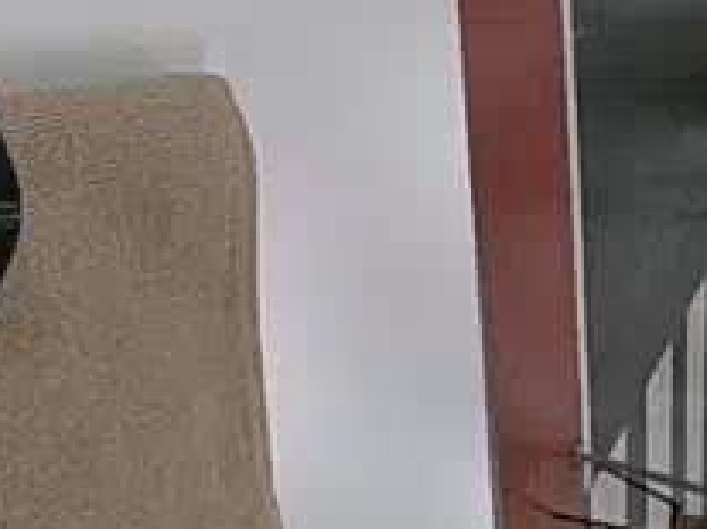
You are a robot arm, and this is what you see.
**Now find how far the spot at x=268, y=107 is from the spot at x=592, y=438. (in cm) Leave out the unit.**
372.7

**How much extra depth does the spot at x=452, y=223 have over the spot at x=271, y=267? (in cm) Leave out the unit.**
13.1

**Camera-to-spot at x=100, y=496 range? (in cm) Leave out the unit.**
23.4

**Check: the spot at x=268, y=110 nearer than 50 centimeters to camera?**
yes

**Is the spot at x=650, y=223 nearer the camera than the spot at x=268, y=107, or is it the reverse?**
spot at x=268, y=107

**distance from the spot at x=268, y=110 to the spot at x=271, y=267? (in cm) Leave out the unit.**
7.0

